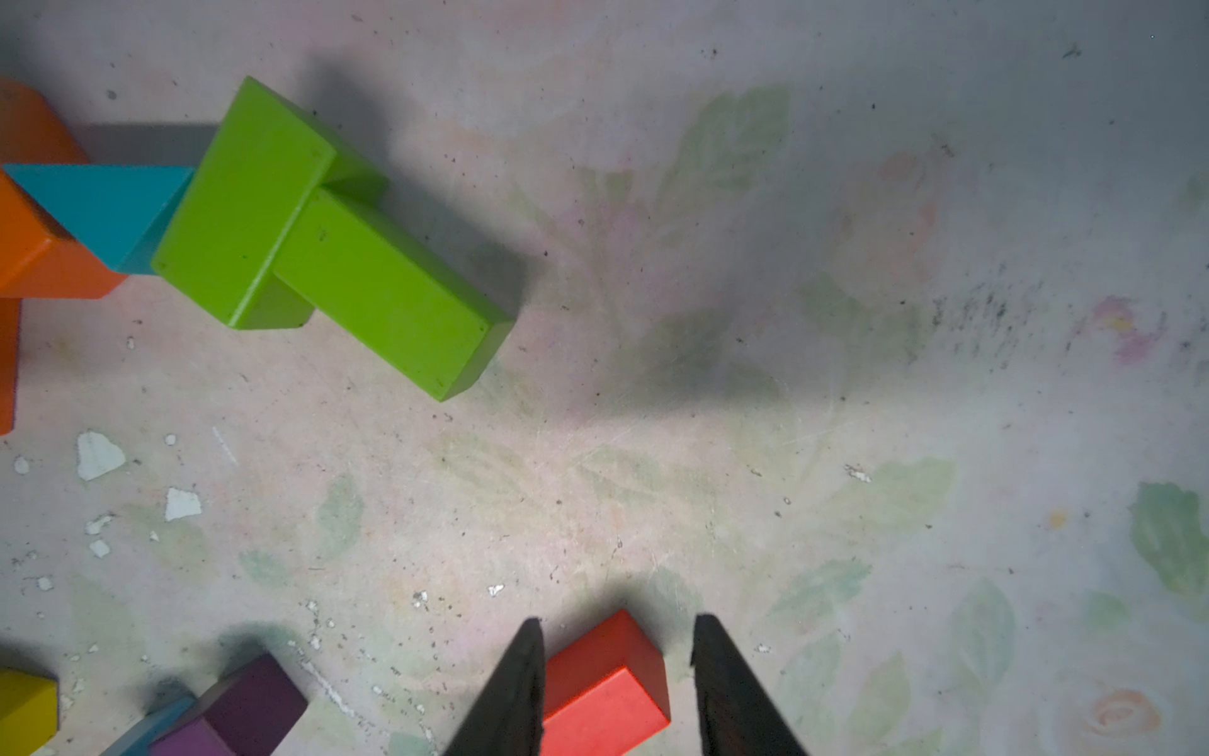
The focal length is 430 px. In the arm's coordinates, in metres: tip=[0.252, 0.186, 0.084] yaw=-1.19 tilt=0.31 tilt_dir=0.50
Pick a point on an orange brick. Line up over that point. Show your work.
Orange brick: pixel (606, 678)
Going straight down, the gripper lands at: (616, 492)
Offset right in the image ≈ -0.003 m
Offset up in the image ≈ -0.053 m
Image right, in the arm's axes = (cos(yaw), sin(yaw)) = (cos(-1.19), sin(-1.19)) = (0.372, -0.928)
Image up, in the arm's axes = (-sin(yaw), cos(yaw)) = (0.928, 0.372)
Move = offset right × image right + offset up × image up = -0.003 × (0.372, -0.928) + (-0.053) × (0.928, 0.372) = (-0.050, -0.017) m
Goal = tip + move = (0.252, 0.186) + (-0.050, -0.017) = (0.202, 0.169) m
Length of the move = √((-0.050)² + (-0.017)²) = 0.053 m
Lined up before the move (within 0.02 m)? 0.053 ≥ 0.02, so no
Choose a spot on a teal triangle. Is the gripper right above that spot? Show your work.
Teal triangle: pixel (111, 203)
Going straight down, the gripper lands at: (616, 492)
Offset right in the image ≈ -0.148 m
Offset up in the image ≈ 0.094 m
Image right, in the arm's axes = (cos(yaw), sin(yaw)) = (cos(-1.19), sin(-1.19)) = (0.372, -0.928)
Image up, in the arm's axes = (-sin(yaw), cos(yaw)) = (0.928, 0.372)
Move = offset right × image right + offset up × image up = -0.148 × (0.372, -0.928) + 0.094 × (0.928, 0.372) = (0.032, 0.172) m
Goal = tip + move = (0.252, 0.186) + (0.032, 0.172) = (0.284, 0.358) m
Length of the move = √(0.032² + 0.172²) = 0.175 m
Lined up (within 0.02 m)? 0.175 ≥ 0.02, so no
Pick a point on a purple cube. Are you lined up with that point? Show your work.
Purple cube: pixel (245, 715)
Going straight down, the gripper lands at: (616, 492)
Offset right in the image ≈ -0.144 m
Offset up in the image ≈ -0.079 m
Image right, in the arm's axes = (cos(yaw), sin(yaw)) = (cos(-1.19), sin(-1.19)) = (0.372, -0.928)
Image up, in the arm's axes = (-sin(yaw), cos(yaw)) = (0.928, 0.372)
Move = offset right × image right + offset up × image up = -0.144 × (0.372, -0.928) + (-0.079) × (0.928, 0.372) = (-0.127, 0.104) m
Goal = tip + move = (0.252, 0.186) + (-0.127, 0.104) = (0.125, 0.290) m
Length of the move = √((-0.127)² + 0.104²) = 0.164 m
Lined up (within 0.02 m)? 0.164 ≥ 0.02, so no
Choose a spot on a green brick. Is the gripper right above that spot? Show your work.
Green brick: pixel (350, 261)
Going straight down, the gripper lands at: (616, 492)
Offset right in the image ≈ -0.079 m
Offset up in the image ≈ 0.079 m
Image right, in the arm's axes = (cos(yaw), sin(yaw)) = (cos(-1.19), sin(-1.19)) = (0.372, -0.928)
Image up, in the arm's axes = (-sin(yaw), cos(yaw)) = (0.928, 0.372)
Move = offset right × image right + offset up × image up = -0.079 × (0.372, -0.928) + 0.079 × (0.928, 0.372) = (0.044, 0.103) m
Goal = tip + move = (0.252, 0.186) + (0.044, 0.103) = (0.296, 0.289) m
Length of the move = √(0.044² + 0.103²) = 0.112 m
Lined up (within 0.02 m)? 0.112 ≥ 0.02, so no
